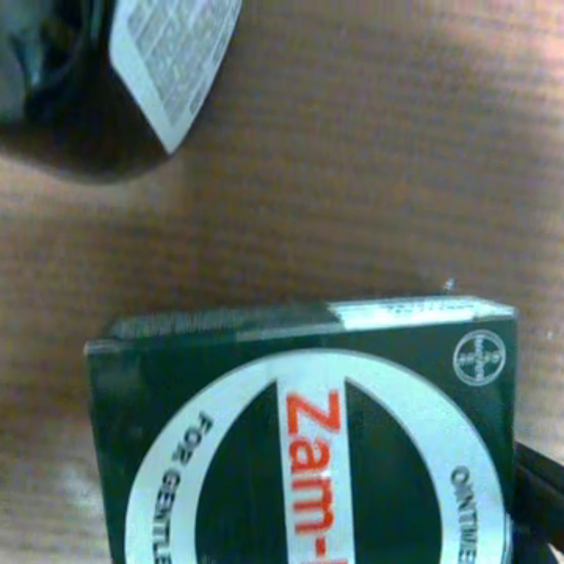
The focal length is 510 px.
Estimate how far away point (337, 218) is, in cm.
9.5
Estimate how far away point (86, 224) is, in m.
0.09
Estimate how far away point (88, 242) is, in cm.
9.4
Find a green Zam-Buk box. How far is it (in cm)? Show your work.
Location: (304, 422)
Edge pixels: (94, 430), (511, 430)
Apparent span = 511 - 94 = 417 px
Actual span ≈ 6.0 cm
Distance = focal length · actual span / apparent span = 510 · 6.0 / 417 = 7.3 cm
